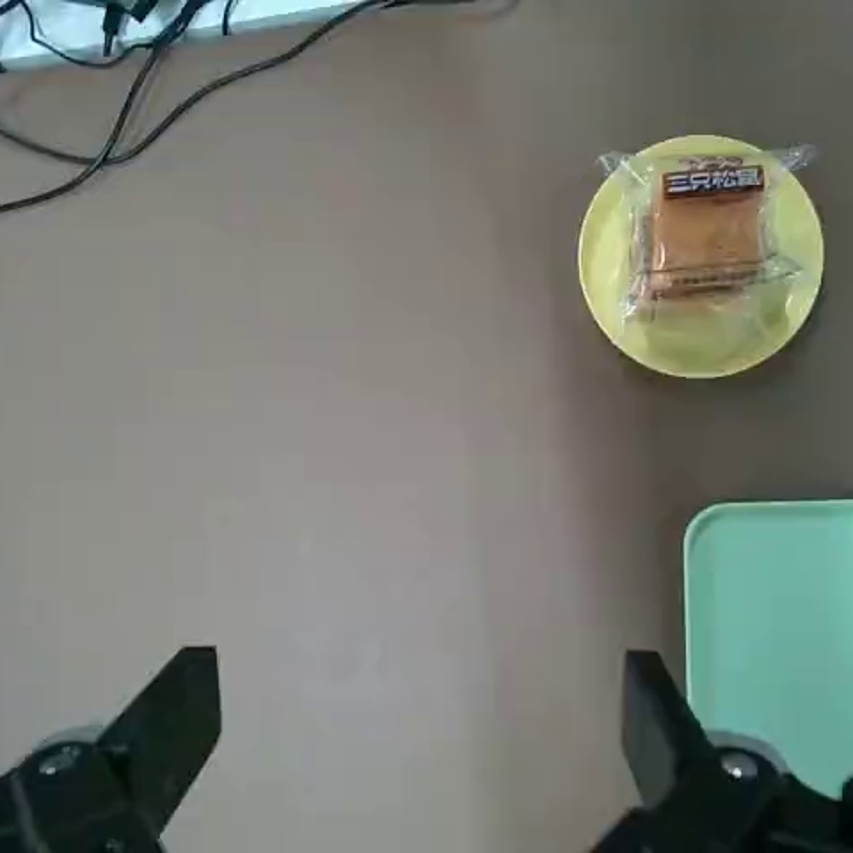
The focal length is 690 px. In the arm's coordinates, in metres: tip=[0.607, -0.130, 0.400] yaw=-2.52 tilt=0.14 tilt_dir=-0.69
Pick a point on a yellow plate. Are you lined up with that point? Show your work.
Yellow plate: pixel (603, 249)
Spot straight below the gripper: (478, 503)
Error right in the image ≈ 0.100 m
Error up in the image ≈ 0.200 m
Image right, in the arm's axes = (cos(yaw), sin(yaw)) = (cos(-2.52), sin(-2.52)) = (-0.813, -0.582)
Image up, in the arm's axes = (-sin(yaw), cos(yaw)) = (0.582, -0.813)
Move = error right * image right + error up * image up = 0.100 * (-0.813, -0.582) + 0.200 * (0.582, -0.813) = (0.035, -0.221) m
New position = tip + move = (0.607, -0.130) + (0.035, -0.221) = (0.642, -0.351) m
Distance to move = sqrt(0.035^2 + (-0.221)^2) = 0.224 m
Lined up (within 0.02 m)? 0.224 >= 0.02, so no
